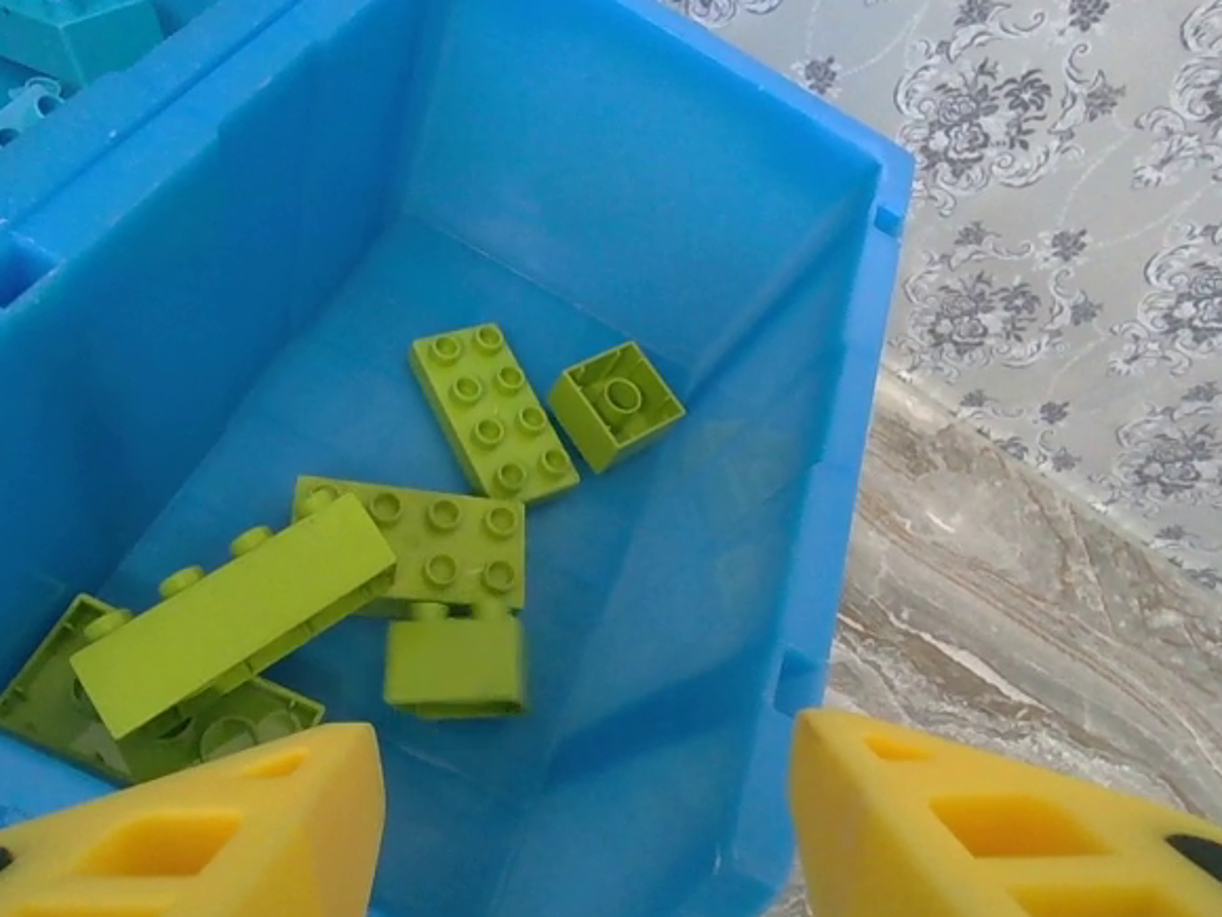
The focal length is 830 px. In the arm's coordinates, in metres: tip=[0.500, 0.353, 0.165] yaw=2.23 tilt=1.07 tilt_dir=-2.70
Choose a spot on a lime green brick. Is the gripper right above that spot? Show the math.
Lime green brick: pixel (510, 452)
Where the gripper would land: (392, 880)
Gap right in the picture ≈ 0.023 m
Gap up in the picture ≈ 0.119 m
Picture right, in the arm's axes = (cos(yaw), sin(yaw)) = (cos(2.23), sin(2.23)) = (-0.612, 0.790)
Picture up, in the arm's axes = (-sin(yaw), cos(yaw)) = (-0.790, -0.612)
Move = gap right × picture right + gap up × picture up = 0.023 × (-0.612, 0.790) + 0.119 × (-0.790, -0.612) = (-0.108, -0.055) m
Goal = tip + move = (0.500, 0.353) + (-0.108, -0.055) = (0.392, 0.298) m
Distance to move = √((-0.108)² + (-0.055)²) = 0.121 m
Lined up (within 0.02 m)? 0.121 ≥ 0.02, so no
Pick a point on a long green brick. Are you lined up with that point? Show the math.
Long green brick: pixel (224, 622)
Where the gripper would land: (392, 880)
Gap right in the picture ≈ -0.047 m
Gap up in the picture ≈ 0.041 m
Picture right, in the arm's axes = (cos(yaw), sin(yaw)) = (cos(2.23), sin(2.23)) = (-0.612, 0.790)
Picture up, in the arm's axes = (-sin(yaw), cos(yaw)) = (-0.790, -0.612)
Move = gap right × picture right + gap up × picture up = -0.047 × (-0.612, 0.790) + 0.041 × (-0.790, -0.612) = (-0.004, -0.062) m
Goal = tip + move = (0.500, 0.353) + (-0.004, -0.062) = (0.496, 0.291) m
Distance to move = √((-0.004)² + (-0.062)²) = 0.062 m
Lined up (within 0.02 m)? 0.062 ≥ 0.02, so no
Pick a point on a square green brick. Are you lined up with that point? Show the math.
Square green brick: pixel (454, 665)
Where the gripper would land: (392, 880)
Gap right in the picture ≈ 0.008 m
Gap up in the picture ≈ 0.047 m
Picture right, in the arm's axes = (cos(yaw), sin(yaw)) = (cos(2.23), sin(2.23)) = (-0.612, 0.790)
Picture up, in the arm's axes = (-sin(yaw), cos(yaw)) = (-0.790, -0.612)
Move = gap right × picture right + gap up × picture up = 0.008 × (-0.612, 0.790) + 0.047 × (-0.790, -0.612) = (-0.042, -0.022) m
Goal = tip + move = (0.500, 0.353) + (-0.042, -0.022) = (0.458, 0.331) m
Distance to move = √((-0.042)² + (-0.022)²) = 0.047 m
Lined up (within 0.02 m)? 0.047 ≥ 0.02, so no
